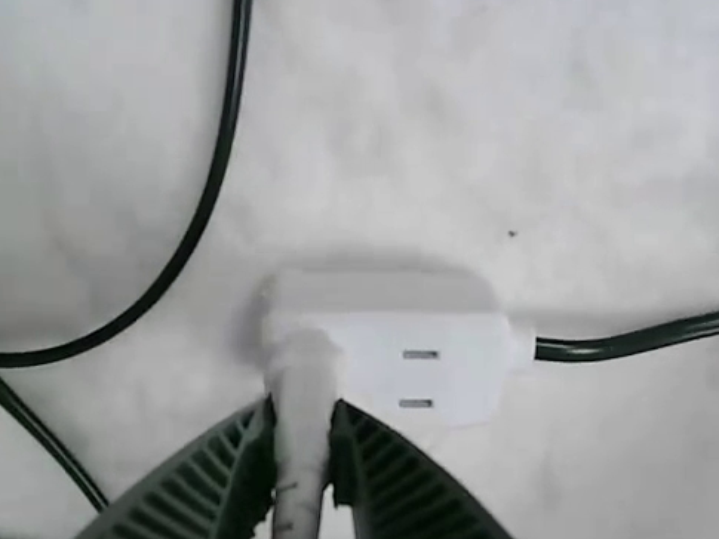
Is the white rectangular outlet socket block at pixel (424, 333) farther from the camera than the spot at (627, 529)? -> no
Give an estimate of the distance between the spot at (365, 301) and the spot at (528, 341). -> 37 mm
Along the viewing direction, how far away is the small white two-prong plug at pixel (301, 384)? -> 124 mm
